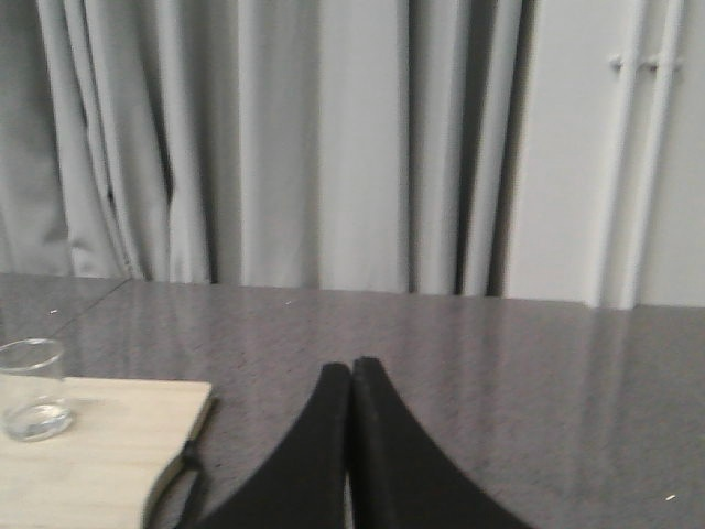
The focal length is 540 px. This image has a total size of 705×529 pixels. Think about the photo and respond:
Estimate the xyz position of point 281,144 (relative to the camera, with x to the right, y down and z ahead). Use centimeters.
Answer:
(-10.4, -14.8, 74.3)

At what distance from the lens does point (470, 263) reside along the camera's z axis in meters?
0.791

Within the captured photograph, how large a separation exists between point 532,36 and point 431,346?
0.426m

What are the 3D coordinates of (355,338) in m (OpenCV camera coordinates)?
(-0.002, 0.100, 0.625)

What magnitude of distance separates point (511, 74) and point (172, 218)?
51.0cm

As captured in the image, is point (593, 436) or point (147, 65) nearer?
point (593, 436)

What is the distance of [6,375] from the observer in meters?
0.388

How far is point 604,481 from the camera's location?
15.78 inches

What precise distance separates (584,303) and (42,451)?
68.0cm

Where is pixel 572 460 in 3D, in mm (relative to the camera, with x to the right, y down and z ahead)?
(168, 162, 424)

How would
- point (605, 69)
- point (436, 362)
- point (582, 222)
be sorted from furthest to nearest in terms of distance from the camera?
point (582, 222)
point (605, 69)
point (436, 362)

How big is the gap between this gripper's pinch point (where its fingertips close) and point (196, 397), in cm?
37.5

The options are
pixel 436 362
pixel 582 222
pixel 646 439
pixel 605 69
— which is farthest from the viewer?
pixel 582 222

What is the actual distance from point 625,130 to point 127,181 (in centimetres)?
67.1

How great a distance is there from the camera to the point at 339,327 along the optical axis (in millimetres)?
655

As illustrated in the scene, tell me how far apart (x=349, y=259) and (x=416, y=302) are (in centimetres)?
11.8

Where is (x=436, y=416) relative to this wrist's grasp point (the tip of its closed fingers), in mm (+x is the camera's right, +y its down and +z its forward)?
(70, 112, 359)

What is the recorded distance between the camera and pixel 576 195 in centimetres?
75.4

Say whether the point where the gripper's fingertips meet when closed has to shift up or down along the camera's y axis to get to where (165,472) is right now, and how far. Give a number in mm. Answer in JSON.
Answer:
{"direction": "down", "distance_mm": 116}

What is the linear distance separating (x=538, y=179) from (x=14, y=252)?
2.468 feet

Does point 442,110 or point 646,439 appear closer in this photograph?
point 646,439

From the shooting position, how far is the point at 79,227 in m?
0.771

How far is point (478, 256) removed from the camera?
2.581 feet

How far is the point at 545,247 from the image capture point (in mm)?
775

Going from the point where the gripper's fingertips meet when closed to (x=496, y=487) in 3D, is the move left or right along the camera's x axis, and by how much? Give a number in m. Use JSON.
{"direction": "right", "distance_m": 0.099}

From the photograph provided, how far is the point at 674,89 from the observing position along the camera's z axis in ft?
2.331

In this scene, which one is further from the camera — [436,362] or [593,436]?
[436,362]
